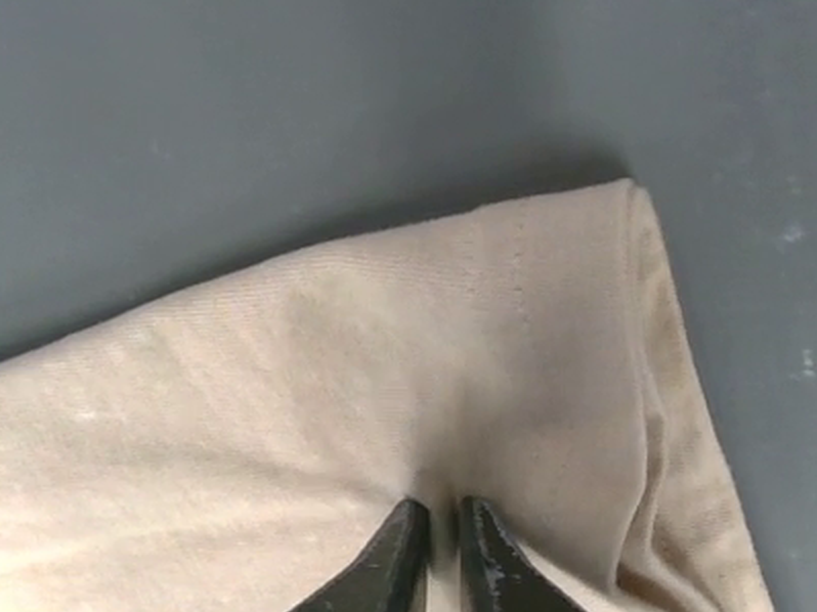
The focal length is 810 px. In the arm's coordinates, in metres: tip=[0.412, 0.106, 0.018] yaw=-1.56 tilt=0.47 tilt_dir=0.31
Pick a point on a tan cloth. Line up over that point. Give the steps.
Tan cloth: at (130, 492)
Going straight down, the gripper lands at: (444, 514)
Error right in the picture ≈ -0.060 m
Error up in the picture ≈ 0.002 m
Picture right, in the arm's axes = (cos(yaw), sin(yaw)) = (cos(-1.56), sin(-1.56)) = (0.011, -1.000)
Picture up, in the arm's axes = (-sin(yaw), cos(yaw)) = (1.000, 0.011)
Move = error right * picture right + error up * picture up = -0.060 * (0.011, -1.000) + 0.002 * (1.000, 0.011) = (0.001, 0.060) m
Goal = tip + move = (0.412, 0.106) + (0.001, 0.060) = (0.413, 0.166) m
Length of the move = sqrt(0.001^2 + 0.060^2) = 0.060 m
Lined up already (within 0.02 m)? 0.060 >= 0.02, so no
